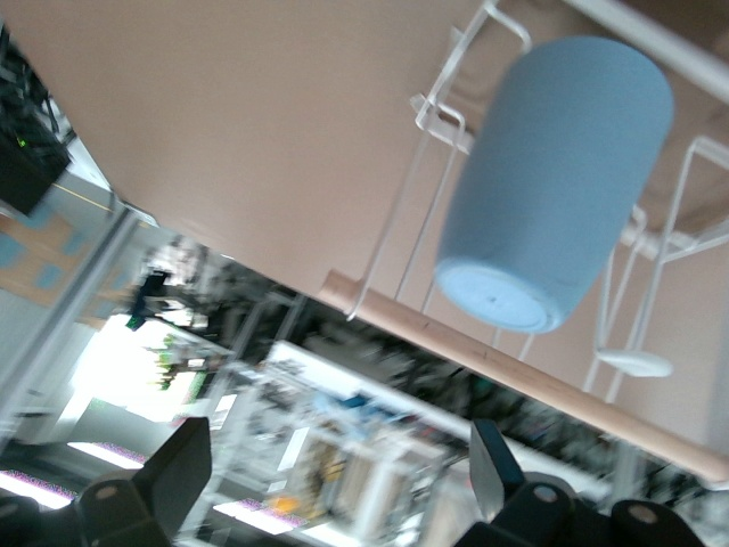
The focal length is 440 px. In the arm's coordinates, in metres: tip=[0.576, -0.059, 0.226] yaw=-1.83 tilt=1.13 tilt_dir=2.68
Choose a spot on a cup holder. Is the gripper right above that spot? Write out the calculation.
Cup holder: at (453, 136)
Going straight down, the gripper lands at: (503, 39)
Error right in the picture ≈ -0.014 m
Error up in the picture ≈ -0.088 m
Picture right, in the arm's axes = (cos(yaw), sin(yaw)) = (cos(-1.83), sin(-1.83)) = (-0.256, -0.967)
Picture up, in the arm's axes = (-sin(yaw), cos(yaw)) = (0.967, -0.256)
Move = error right * picture right + error up * picture up = -0.014 * (-0.256, -0.967) + (-0.088) * (0.967, -0.256) = (-0.082, 0.036) m
New position = tip + move = (0.576, -0.059) + (-0.082, 0.036) = (0.494, -0.023) m
Length of the move = sqrt((-0.082)^2 + 0.036^2) = 0.090 m
Lined up (within 0.02 m)? 0.090 >= 0.02, so no
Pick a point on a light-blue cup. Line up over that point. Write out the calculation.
Light-blue cup: at (553, 189)
Going straight down, the gripper lands at: (503, 39)
Error right in the picture ≈ 0.040 m
Error up in the picture ≈ 0.042 m, ignoring height (the point only appears below the landing spot because of the viewpoint)
Picture right, in the arm's axes = (cos(yaw), sin(yaw)) = (cos(-1.83), sin(-1.83)) = (-0.256, -0.967)
Picture up, in the arm's axes = (-sin(yaw), cos(yaw)) = (0.967, -0.256)
Move = error right * picture right + error up * picture up = 0.040 * (-0.256, -0.967) + 0.042 * (0.967, -0.256) = (0.030, -0.049) m
New position = tip + move = (0.576, -0.059) + (0.030, -0.049) = (0.606, -0.108) m
Length of the move = sqrt(0.030^2 + (-0.049)^2) = 0.057 m
Lined up before moving (within 0.02 m)? 0.057 >= 0.02, so no
